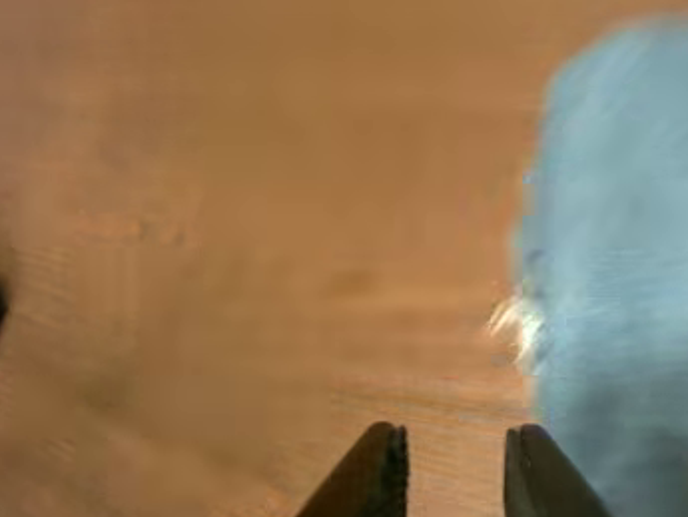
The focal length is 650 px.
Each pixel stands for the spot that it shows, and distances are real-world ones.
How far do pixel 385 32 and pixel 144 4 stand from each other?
219 millimetres

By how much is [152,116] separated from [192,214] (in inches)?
3.43

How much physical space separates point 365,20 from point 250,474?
0.821 feet

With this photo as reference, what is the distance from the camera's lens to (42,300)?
19.05 inches

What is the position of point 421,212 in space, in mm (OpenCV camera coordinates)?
(39, -23, 316)

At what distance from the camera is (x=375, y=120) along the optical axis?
1.125 feet

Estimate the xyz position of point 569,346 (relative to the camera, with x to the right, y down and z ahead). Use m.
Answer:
(0.095, 0.037, 0.262)

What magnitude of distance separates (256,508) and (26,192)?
313mm

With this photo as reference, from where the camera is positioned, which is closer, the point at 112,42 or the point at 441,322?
the point at 441,322

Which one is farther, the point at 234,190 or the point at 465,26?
the point at 234,190

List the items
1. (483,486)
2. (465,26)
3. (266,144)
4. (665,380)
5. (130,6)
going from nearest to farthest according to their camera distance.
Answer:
(665,380), (483,486), (465,26), (266,144), (130,6)

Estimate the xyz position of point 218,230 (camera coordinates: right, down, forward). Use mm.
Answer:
(-71, -17, 397)

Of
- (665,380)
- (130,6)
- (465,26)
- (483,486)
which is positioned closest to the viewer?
(665,380)

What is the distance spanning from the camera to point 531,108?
0.291 meters

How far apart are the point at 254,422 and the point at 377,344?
0.277 ft

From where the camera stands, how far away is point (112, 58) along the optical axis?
0.492 meters

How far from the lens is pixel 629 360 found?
0.247 metres

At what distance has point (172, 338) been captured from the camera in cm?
40.3

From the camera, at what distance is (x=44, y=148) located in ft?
1.705

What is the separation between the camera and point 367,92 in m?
0.349

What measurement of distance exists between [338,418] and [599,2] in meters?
0.233

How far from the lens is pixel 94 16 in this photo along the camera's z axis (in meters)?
0.516

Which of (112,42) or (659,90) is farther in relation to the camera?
(112,42)
